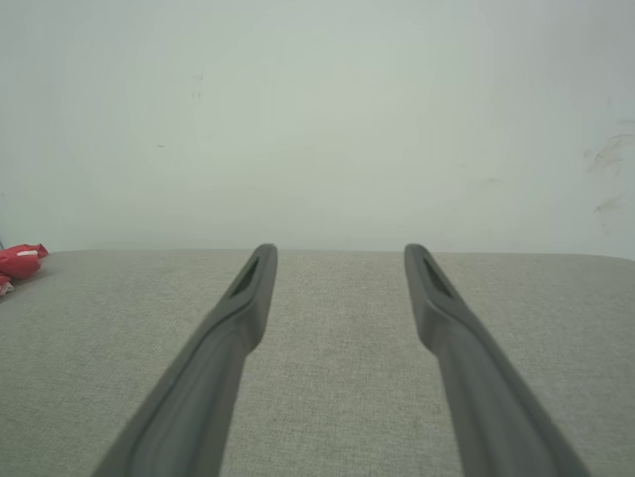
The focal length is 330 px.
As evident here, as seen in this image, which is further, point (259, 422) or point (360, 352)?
point (360, 352)

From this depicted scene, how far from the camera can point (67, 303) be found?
1.389ft

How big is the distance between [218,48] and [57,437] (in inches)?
23.58

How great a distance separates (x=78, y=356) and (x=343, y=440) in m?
0.276

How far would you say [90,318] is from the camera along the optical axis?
1.271 ft

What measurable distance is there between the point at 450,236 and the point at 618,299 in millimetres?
313

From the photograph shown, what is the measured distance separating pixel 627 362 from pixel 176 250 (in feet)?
2.027

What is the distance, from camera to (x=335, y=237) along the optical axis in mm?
681

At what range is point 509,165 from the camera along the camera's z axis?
54.6cm

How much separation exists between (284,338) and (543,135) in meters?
0.535

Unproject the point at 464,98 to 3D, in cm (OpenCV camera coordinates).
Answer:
(24.7, -23.6, 52.2)

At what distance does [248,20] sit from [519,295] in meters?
0.598

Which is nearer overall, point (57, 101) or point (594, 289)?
point (594, 289)

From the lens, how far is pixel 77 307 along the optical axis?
0.414 metres

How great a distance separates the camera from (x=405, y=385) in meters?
0.256

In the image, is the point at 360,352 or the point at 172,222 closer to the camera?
the point at 360,352

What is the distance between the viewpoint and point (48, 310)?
0.415 metres

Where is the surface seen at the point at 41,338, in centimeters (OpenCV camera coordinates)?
(-30.2, 11.0, 36.1)

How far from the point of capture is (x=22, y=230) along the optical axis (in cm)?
88.6

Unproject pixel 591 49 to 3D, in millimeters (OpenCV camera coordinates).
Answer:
(422, -293, 450)

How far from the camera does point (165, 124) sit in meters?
0.666

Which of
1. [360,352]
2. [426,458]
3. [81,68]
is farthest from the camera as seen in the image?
[81,68]

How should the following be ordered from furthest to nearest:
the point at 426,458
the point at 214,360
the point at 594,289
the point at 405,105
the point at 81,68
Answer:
the point at 81,68
the point at 405,105
the point at 594,289
the point at 426,458
the point at 214,360
